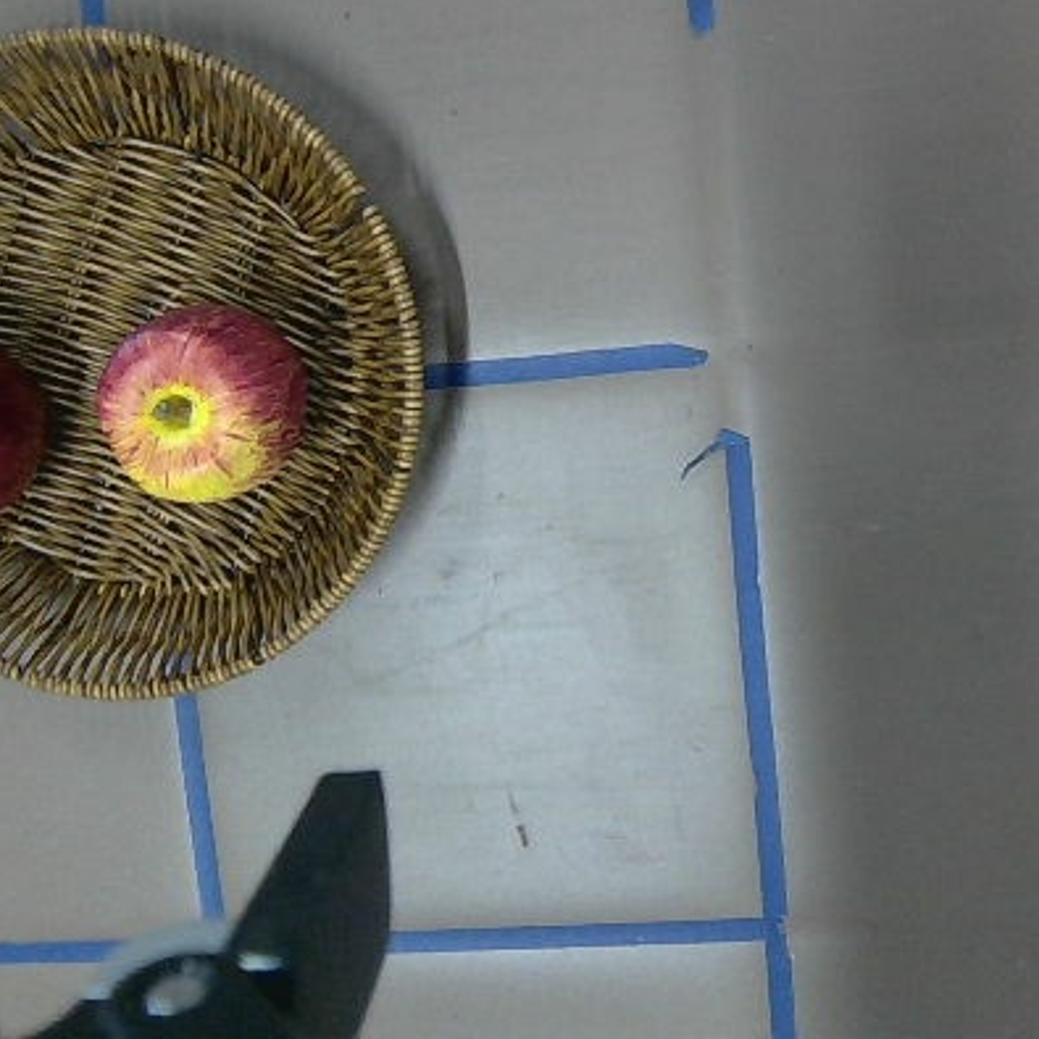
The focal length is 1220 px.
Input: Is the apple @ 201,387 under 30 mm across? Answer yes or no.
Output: no
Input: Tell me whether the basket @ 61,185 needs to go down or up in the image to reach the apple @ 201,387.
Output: down
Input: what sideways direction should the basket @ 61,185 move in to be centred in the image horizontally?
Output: right
